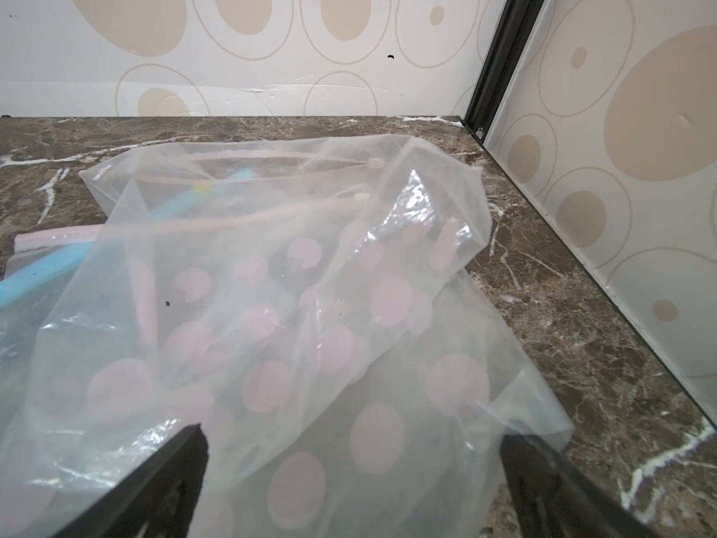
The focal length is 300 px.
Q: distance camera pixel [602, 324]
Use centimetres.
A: 22.4 centimetres
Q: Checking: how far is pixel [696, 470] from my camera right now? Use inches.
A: 6.7 inches
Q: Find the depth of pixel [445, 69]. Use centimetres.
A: 40.9 centimetres
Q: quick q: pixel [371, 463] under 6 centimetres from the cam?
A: No
